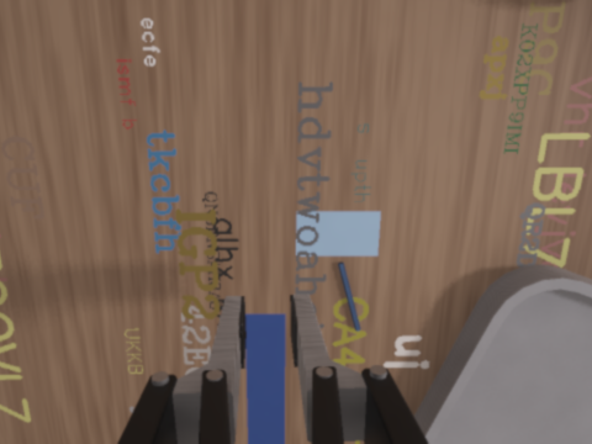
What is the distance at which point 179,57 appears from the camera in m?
0.190

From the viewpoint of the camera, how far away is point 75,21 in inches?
7.23

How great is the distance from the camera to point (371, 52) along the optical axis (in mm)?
195

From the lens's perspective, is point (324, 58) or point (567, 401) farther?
point (567, 401)

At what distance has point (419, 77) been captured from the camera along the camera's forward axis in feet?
0.652

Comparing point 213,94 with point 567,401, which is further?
point 567,401

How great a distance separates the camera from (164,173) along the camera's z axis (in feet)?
0.670

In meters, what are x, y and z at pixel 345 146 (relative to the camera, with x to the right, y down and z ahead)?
(0.022, -0.034, 0.205)

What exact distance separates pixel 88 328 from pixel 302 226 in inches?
4.70

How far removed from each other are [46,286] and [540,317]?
0.798ft

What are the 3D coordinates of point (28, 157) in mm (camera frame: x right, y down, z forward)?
(-119, -29, 198)

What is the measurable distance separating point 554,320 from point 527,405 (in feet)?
0.165

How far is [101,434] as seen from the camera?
24.3cm

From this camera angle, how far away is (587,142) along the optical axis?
8.32 inches

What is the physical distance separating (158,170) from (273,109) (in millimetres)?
58

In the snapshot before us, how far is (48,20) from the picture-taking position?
183mm

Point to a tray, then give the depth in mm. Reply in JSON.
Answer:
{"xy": [553, 366], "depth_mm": 242}
